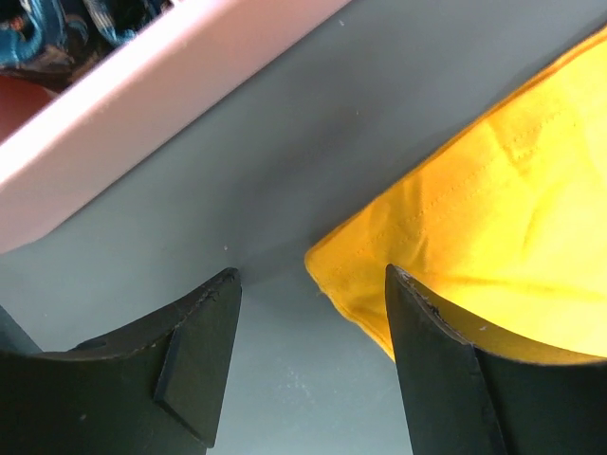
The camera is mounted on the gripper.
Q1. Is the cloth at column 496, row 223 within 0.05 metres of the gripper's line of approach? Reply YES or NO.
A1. NO

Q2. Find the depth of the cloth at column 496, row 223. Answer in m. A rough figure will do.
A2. about 0.15 metres

